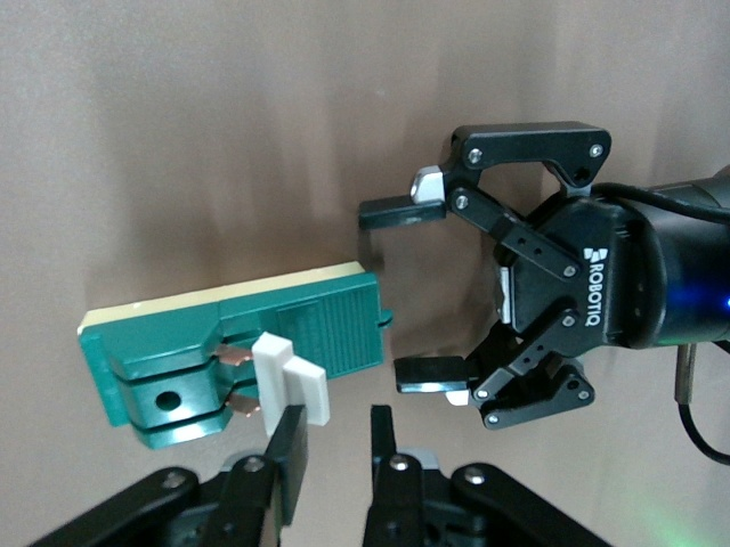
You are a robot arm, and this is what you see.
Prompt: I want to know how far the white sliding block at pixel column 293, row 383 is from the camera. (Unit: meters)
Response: 0.157 meters

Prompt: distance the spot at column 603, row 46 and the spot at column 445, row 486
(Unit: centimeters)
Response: 22.2 centimeters

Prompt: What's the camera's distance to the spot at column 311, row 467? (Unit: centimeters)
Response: 25.0 centimeters

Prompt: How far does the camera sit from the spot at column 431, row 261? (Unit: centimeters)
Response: 22.9 centimeters

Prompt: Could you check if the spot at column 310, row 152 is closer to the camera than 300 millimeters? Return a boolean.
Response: True

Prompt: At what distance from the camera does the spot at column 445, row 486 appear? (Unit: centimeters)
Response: 11.4 centimeters

